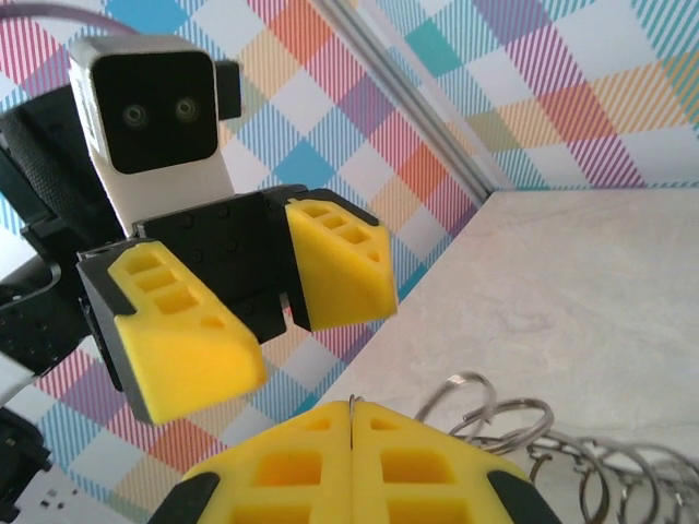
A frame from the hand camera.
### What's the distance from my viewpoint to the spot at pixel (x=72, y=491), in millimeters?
419 mm, roughly.

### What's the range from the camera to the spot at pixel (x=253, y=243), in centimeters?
Looks like 19.0 cm.

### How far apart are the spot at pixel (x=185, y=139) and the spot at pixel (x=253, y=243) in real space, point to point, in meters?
Roughly 0.051 m in a straight line.

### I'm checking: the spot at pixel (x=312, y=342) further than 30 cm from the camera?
yes

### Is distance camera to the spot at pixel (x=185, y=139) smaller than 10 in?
yes

